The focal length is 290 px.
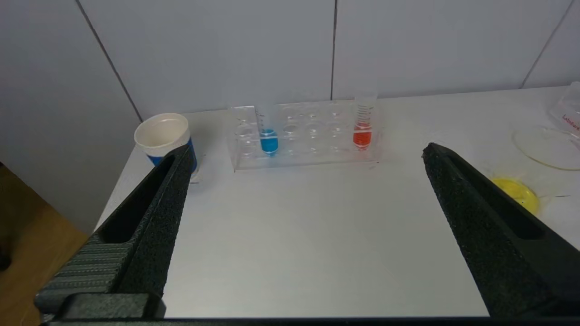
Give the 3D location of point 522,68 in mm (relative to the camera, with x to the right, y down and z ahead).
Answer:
(464, -183, 570)

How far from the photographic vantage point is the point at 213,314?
0.340m

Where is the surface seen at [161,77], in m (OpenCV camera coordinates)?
(-0.249, -0.165, 0.574)

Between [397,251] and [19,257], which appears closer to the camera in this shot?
[397,251]

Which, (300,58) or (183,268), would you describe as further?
(300,58)

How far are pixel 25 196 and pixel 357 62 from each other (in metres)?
1.848

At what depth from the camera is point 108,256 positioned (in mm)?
69

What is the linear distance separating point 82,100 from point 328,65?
0.530 m

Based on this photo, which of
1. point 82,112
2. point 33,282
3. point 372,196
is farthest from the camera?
point 33,282

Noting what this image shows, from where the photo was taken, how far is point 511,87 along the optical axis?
0.604m

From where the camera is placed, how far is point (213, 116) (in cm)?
62.3

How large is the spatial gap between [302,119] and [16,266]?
148.5 cm

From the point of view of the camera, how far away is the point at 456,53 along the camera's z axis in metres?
0.550

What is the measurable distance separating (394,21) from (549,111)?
339 millimetres

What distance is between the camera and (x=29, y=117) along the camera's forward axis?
663 millimetres

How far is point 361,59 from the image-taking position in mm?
553

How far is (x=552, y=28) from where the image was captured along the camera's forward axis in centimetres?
50.7

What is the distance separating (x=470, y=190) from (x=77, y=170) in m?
0.959

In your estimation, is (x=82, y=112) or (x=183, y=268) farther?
(x=82, y=112)

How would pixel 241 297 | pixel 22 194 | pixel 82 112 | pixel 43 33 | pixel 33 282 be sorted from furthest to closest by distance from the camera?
pixel 22 194 → pixel 33 282 → pixel 82 112 → pixel 43 33 → pixel 241 297

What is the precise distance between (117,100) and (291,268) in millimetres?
526

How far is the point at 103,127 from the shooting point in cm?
69.1

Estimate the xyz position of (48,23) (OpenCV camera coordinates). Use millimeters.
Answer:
(-409, -236, 497)
